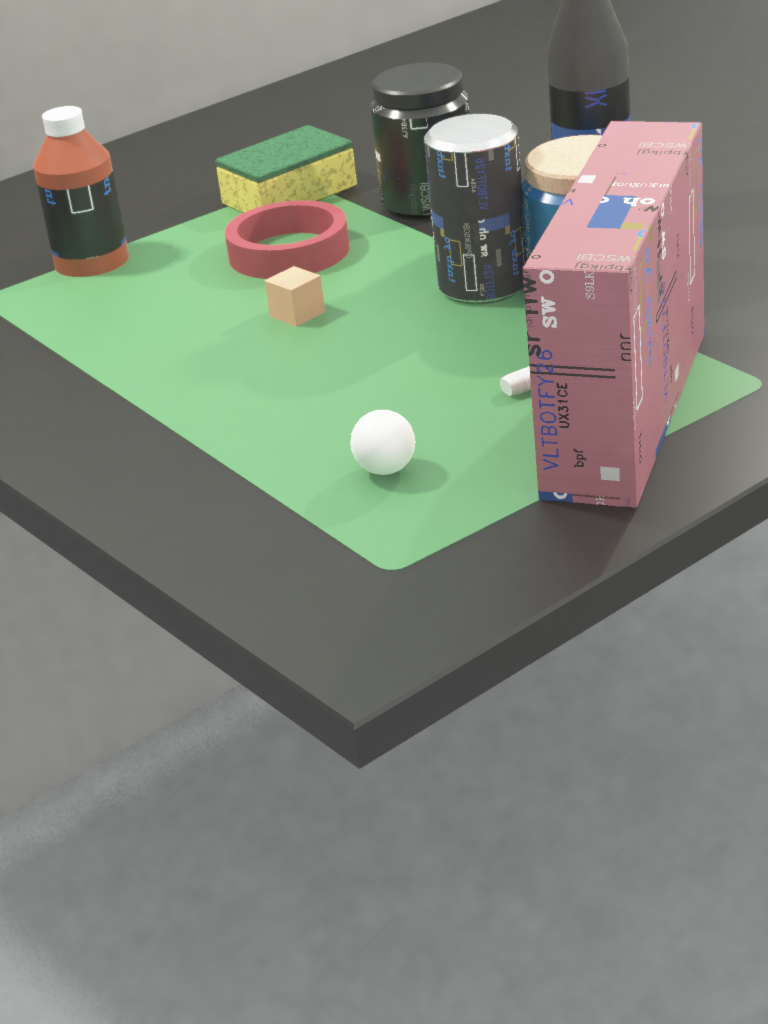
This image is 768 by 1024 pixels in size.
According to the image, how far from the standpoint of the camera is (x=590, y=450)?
3.474 feet

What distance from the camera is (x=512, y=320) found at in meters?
1.296

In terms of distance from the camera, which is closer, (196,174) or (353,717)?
(353,717)

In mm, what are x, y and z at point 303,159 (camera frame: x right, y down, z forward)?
(-66, -288, 1496)

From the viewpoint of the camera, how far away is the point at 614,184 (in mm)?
1095

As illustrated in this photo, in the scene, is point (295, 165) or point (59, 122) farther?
point (295, 165)

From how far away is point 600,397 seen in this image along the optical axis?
1.038 meters

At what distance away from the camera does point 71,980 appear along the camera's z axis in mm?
1734

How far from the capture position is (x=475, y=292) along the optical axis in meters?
1.314

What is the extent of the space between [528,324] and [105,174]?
509mm

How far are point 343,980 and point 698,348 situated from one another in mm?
760

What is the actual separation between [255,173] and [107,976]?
773 millimetres

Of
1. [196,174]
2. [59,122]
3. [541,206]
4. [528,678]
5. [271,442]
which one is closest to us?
[271,442]

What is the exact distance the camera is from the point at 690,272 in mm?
1174

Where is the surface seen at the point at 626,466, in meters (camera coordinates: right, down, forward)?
(0.140, -0.026, 1.057)

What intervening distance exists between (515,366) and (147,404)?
251mm

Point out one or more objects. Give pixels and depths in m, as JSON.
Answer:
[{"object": "sponge", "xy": [287, 169], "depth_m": 1.488}]

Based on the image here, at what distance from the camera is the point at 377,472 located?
44.15 inches
